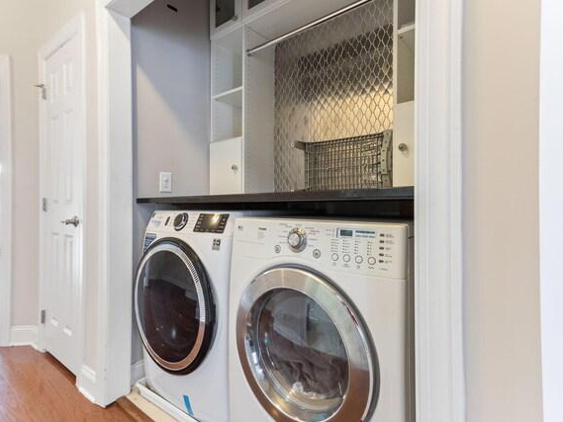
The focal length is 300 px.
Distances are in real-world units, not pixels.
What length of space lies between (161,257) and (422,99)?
1.27 m

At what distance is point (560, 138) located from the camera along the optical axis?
552 millimetres

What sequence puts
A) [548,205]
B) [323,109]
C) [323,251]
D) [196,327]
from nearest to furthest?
[548,205]
[323,251]
[196,327]
[323,109]

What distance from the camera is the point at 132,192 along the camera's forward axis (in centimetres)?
158

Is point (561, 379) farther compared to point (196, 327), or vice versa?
point (196, 327)

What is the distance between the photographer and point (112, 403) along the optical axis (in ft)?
4.84

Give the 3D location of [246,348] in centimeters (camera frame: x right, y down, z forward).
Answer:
(-12, 48, 103)

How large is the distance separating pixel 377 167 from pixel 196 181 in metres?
1.15

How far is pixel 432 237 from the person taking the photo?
1.97 feet

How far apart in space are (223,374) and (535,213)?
1123 millimetres

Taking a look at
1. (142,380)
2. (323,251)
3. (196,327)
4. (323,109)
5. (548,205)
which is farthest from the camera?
(323,109)

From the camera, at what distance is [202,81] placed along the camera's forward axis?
6.54 ft

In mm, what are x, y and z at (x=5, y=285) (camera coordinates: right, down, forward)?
(-2021, 544, 2156)

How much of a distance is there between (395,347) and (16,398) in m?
1.92

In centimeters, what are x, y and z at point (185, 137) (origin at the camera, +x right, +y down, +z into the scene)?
(-62, -47, 189)

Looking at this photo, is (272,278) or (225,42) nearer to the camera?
(272,278)

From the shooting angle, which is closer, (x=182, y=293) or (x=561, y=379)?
(x=561, y=379)

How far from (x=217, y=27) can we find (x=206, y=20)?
0.33ft

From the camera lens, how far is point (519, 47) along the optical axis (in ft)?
1.74

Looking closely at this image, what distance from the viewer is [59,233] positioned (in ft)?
6.33

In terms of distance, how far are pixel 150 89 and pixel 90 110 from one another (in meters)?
0.34

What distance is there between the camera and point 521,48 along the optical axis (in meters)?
0.53

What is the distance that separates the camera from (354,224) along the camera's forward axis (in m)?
0.83
